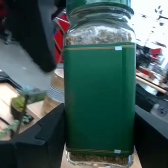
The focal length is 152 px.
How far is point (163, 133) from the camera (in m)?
0.066
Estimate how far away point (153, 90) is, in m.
2.645
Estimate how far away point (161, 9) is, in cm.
365.7
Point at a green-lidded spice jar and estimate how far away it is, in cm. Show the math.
Position in the image: (100, 84)
Edges: (64, 84), (135, 84)
Size in pixels = 135 - 64 = 71 px
Real size ≈ 4.0 cm
Depth = focal length * real size / size in pixels = 152 * 4.0 / 71 = 8.6 cm
